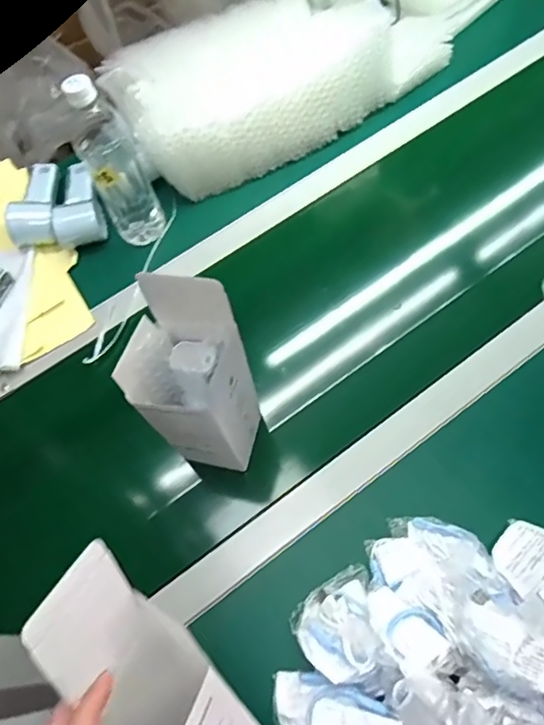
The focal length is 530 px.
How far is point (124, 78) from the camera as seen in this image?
706 millimetres

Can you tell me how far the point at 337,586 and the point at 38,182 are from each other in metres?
0.672

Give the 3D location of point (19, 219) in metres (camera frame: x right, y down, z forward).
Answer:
(-0.336, -0.190, 0.699)

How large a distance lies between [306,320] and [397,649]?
0.930 m

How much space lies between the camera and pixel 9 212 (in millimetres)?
698

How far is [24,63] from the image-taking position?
1.259 metres

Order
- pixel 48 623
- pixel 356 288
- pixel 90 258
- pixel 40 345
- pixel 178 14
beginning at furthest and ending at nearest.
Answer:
pixel 178 14
pixel 356 288
pixel 90 258
pixel 40 345
pixel 48 623

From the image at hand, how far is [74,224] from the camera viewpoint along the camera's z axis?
2.292ft

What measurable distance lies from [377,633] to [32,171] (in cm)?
75.6

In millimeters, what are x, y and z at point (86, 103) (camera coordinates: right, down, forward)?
(-197, -275, 559)

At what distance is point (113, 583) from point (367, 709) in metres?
0.240

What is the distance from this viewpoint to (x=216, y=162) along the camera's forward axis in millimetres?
710

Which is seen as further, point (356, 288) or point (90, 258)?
point (356, 288)

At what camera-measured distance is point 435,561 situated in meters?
0.486

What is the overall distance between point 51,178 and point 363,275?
695 millimetres

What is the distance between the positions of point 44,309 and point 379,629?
0.545 m

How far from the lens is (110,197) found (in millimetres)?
646

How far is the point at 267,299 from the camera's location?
4.167 ft

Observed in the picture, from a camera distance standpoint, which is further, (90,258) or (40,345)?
(90,258)

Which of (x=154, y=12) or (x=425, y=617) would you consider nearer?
(x=425, y=617)

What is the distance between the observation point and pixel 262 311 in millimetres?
1281

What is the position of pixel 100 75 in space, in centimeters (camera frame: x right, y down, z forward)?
(-24.1, -40.3, 73.9)

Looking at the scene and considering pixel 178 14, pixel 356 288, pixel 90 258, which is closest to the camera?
pixel 90 258
